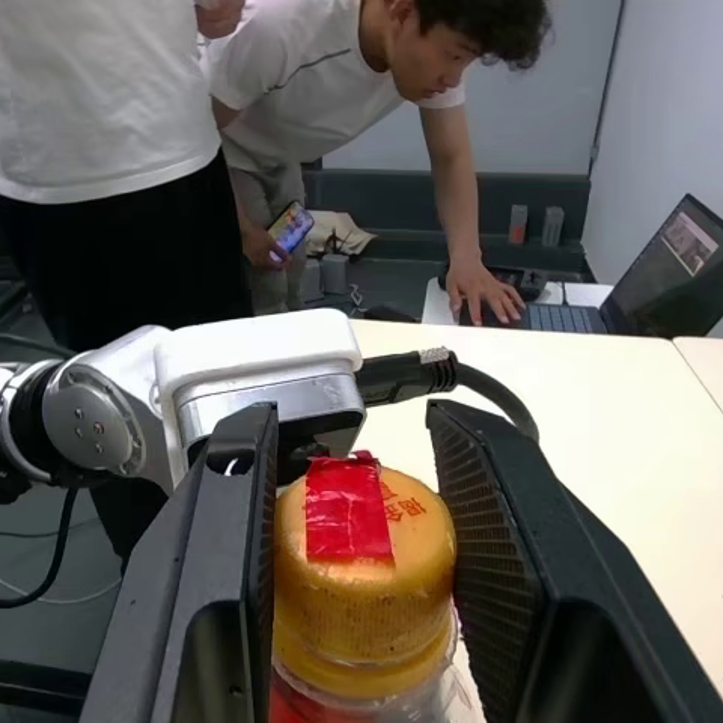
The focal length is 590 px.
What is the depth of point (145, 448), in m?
0.25
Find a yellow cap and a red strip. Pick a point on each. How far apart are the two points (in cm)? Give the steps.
Yellow cap: pixel (362, 625), depth ≈ 8.1 cm
Red strip: pixel (345, 497), depth ≈ 9.2 cm
Offset in the image plane ≈ 1.5 cm
Depth offset = 9.2 − 8.1 = 1.1 cm
Straight-line distance = √(offset in the image plane² + depth offset²) = √(1.5² + 1.1²) = 1.9 cm
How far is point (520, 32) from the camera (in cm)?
74.6
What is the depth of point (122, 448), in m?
0.25
